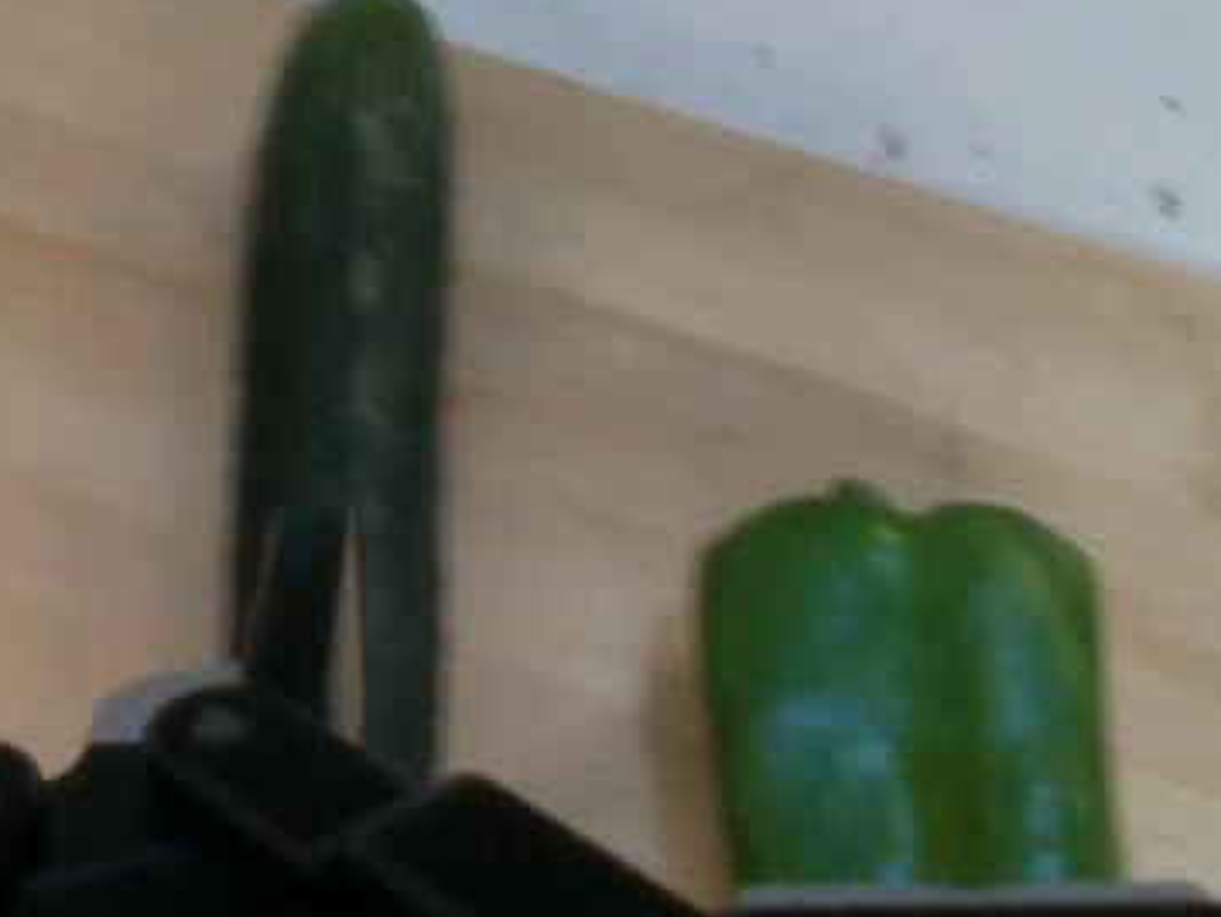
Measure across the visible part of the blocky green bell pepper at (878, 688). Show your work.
Actual size: about 6.3 cm
Edges: (707, 699), (1103, 674)
Apparent size = sqrt((1103 - 707)^2 + (699 - 674)^2) = 397 px
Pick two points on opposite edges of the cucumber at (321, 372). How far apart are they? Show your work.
Actual size: about 3.7 cm
Edges: (240, 370), (441, 375)
Apparent size = sqrt((441 - 240)^2 + (375 - 370)^2) = 201 px
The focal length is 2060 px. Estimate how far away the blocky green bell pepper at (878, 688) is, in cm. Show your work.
Depth = focal length * actual size / apparent size = 2060 * 6.3 / 397 = 32.7 cm
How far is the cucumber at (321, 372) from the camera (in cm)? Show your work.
Depth = focal length * actual size / apparent size = 2060 * 3.7 / 201 = 37.9 cm
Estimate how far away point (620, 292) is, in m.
0.419
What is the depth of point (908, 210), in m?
0.419
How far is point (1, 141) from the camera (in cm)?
45.8
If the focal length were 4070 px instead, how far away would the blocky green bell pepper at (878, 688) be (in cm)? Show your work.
Depth = focal length * actual size / apparent size = 4070 * 6.3 / 397 = 64.6 cm
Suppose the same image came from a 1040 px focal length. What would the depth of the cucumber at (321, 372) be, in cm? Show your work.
Depth = focal length * actual size / apparent size = 1040 * 3.7 / 201 = 19.1 cm
